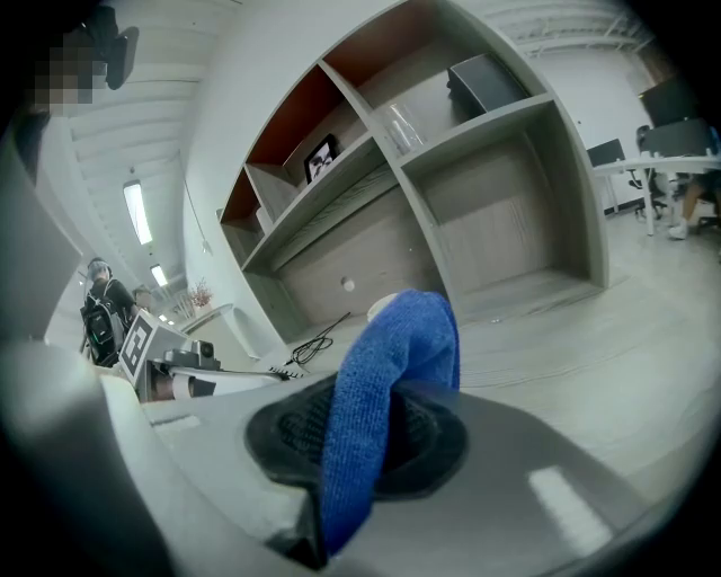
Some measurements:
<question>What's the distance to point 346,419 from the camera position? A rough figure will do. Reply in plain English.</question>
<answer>The estimated depth of point 346,419 from the camera is 7 centimeters.</answer>
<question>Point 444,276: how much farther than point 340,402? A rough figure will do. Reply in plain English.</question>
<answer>Along the depth axis, point 444,276 lies beyond point 340,402 by 17 centimeters.</answer>
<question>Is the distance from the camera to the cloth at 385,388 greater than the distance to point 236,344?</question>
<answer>no</answer>
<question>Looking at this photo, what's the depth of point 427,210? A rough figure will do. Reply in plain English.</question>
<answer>Point 427,210 appears at a camera distance of 27 centimeters.</answer>
